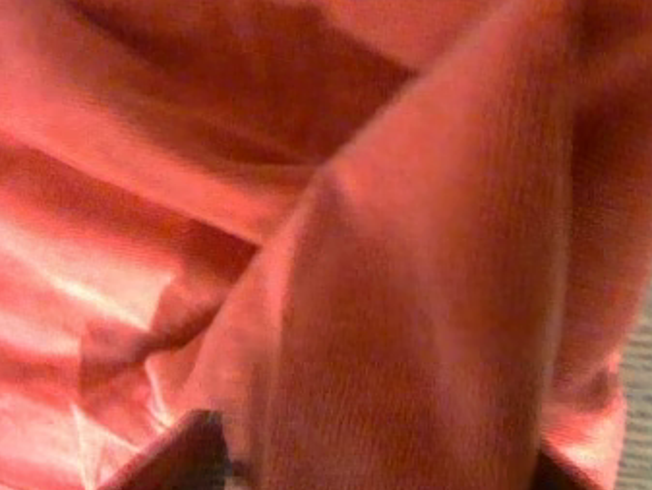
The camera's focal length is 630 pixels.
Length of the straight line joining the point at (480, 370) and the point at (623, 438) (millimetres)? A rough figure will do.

44

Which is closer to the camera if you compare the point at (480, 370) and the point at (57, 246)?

point at (480, 370)

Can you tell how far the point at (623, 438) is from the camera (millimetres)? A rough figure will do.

106

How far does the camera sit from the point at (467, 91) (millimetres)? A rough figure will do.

76

